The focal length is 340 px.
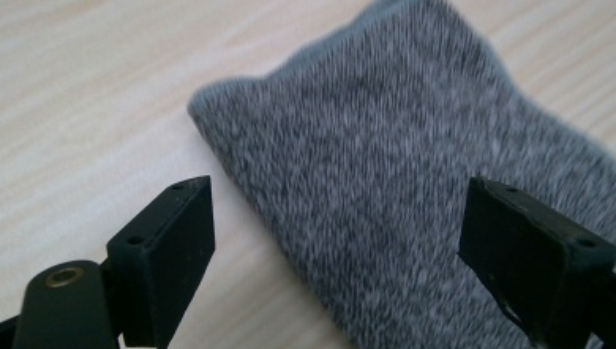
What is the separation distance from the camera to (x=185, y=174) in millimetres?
149

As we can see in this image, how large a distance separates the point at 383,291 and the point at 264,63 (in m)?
0.12

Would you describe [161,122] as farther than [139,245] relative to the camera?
Yes

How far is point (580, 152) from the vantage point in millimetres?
156

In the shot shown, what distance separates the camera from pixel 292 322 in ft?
0.44

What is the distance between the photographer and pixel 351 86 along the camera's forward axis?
0.16m

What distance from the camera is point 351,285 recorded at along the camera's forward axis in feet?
0.44

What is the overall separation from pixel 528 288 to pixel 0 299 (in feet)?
0.59

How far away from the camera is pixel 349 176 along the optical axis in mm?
146

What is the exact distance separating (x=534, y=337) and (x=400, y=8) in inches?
6.00

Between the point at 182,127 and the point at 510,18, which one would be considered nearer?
the point at 182,127

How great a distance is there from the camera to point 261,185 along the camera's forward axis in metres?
0.14

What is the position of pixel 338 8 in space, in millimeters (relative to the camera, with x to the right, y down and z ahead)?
(16, -85, 176)

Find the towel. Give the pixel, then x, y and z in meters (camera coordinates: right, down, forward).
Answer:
[414, 187], at (0.046, 0.005, 0.148)

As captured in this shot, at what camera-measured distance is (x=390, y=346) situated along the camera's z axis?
0.427ft

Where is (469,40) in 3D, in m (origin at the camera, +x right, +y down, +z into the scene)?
(0.078, -0.065, 0.166)

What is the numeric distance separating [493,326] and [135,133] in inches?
6.64

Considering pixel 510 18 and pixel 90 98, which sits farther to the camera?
pixel 510 18
